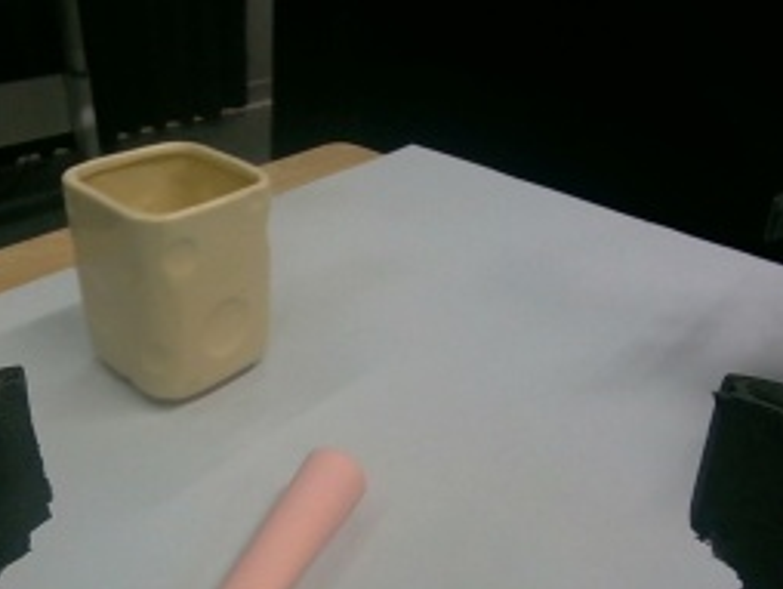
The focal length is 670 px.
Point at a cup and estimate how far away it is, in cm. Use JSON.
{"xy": [168, 195], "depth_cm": 37.3}
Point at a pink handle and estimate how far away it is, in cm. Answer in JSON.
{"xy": [328, 485], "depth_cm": 28.1}
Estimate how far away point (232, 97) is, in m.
2.543
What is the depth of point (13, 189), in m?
2.065
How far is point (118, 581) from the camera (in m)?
0.272
